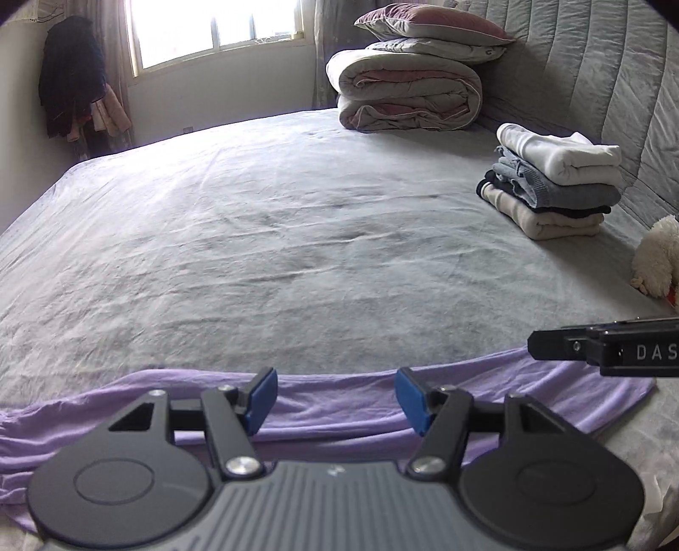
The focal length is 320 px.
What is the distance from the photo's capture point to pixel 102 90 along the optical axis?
4.661 ft

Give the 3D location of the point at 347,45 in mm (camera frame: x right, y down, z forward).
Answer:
(95, -1853, 1777)

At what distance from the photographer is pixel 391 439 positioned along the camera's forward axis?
8.27 inches

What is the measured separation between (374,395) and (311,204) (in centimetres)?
37.3

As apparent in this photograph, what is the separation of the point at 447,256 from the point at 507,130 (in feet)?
0.887

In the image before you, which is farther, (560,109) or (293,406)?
(560,109)

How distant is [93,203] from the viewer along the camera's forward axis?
27.56 inches

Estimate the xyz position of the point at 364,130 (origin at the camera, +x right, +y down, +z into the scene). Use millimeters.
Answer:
(97, -544, 922)

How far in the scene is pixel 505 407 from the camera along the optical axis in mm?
88

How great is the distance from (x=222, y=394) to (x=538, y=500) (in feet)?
0.321

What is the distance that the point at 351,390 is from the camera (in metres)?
0.247

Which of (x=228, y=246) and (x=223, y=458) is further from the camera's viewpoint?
(x=228, y=246)

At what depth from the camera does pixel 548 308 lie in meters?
0.305

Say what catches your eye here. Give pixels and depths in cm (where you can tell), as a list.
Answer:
- window [216,30]
- grey bed [276,237]: 45.0 cm
- purple garment [339,407]: 23.9 cm
- rolled quilt [407,91]: 85.7 cm

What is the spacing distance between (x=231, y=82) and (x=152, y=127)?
2.411 ft

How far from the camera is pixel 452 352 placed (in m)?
0.274

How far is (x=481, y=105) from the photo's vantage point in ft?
3.031

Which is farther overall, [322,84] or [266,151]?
[322,84]
